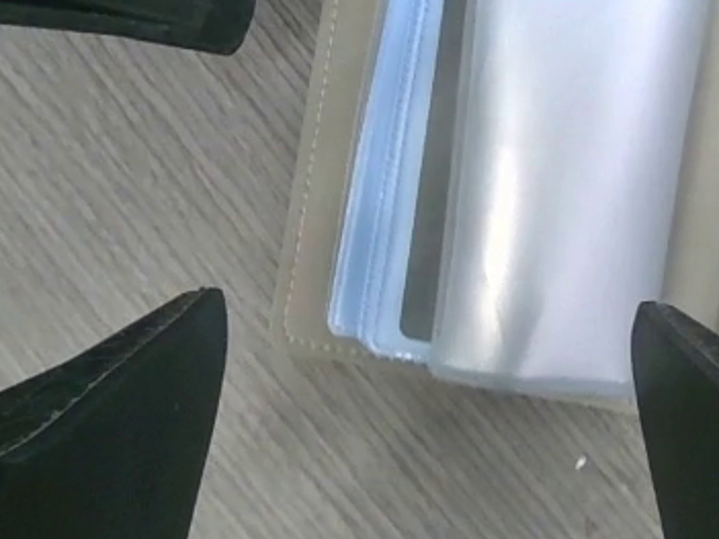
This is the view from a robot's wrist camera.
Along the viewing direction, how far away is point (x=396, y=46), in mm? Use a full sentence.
The z-distance from the camera to point (x=396, y=46) is 194 mm.
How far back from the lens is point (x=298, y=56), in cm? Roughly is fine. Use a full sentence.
The camera is separated from point (x=298, y=56) by 21 cm.
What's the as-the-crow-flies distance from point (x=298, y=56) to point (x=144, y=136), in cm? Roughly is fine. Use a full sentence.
The actual distance between point (x=298, y=56) and point (x=144, y=136) is close to 4 cm.
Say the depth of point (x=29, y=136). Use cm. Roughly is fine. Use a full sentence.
Along the camera's viewing axis, point (x=29, y=136) is 22 cm out.
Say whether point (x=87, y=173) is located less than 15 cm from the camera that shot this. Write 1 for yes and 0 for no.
0
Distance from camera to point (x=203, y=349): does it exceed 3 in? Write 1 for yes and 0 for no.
1
